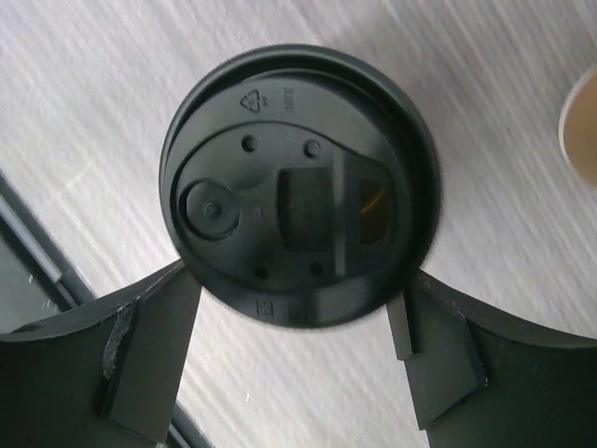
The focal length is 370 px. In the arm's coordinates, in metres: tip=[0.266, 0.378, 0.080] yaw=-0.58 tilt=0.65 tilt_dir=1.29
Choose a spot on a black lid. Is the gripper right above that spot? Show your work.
Black lid: pixel (299, 170)
Where the gripper would land: (292, 267)
Offset right in the picture ≈ 0.011 m
Offset up in the picture ≈ 0.044 m
Picture right, in the arm's axes = (cos(yaw), sin(yaw)) = (cos(-0.58), sin(-0.58)) = (0.836, -0.548)
Picture up, in the arm's axes = (-sin(yaw), cos(yaw)) = (0.548, 0.836)
Move = offset right · picture right + offset up · picture up = 0.011 · (0.836, -0.548) + 0.044 · (0.548, 0.836) = (0.033, 0.031) m
Goal = tip + move = (0.266, 0.378) + (0.033, 0.031) = (0.299, 0.409) m
Length of the move = √(0.033² + 0.031²) = 0.045 m
Lined up (within 0.02 m)? 0.045 ≥ 0.02, so no
